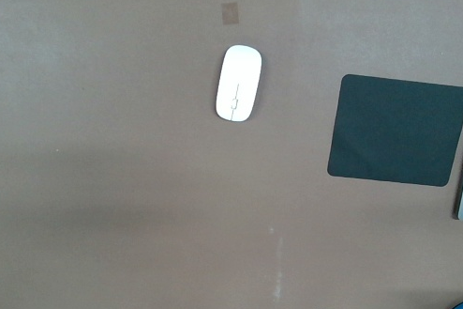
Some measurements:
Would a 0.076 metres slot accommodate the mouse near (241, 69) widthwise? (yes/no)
Yes.

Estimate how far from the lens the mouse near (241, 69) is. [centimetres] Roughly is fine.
55 centimetres or so.

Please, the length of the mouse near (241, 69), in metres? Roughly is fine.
Best guess, 0.11 metres.

